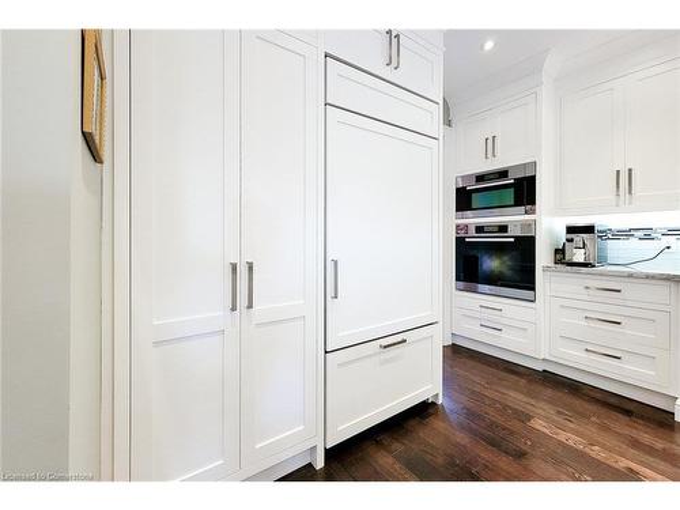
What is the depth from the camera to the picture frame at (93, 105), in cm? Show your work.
Opposite edges: (93, 29), (93, 160)
True size across the line of sight ≈ 28.0 cm
Apparent size = 160 - 29 = 131 px
Focal length ≈ 310 px
Distance from the camera = focal length × true size / apparent size = 310 × 28.0 / 131 = 66.3 cm
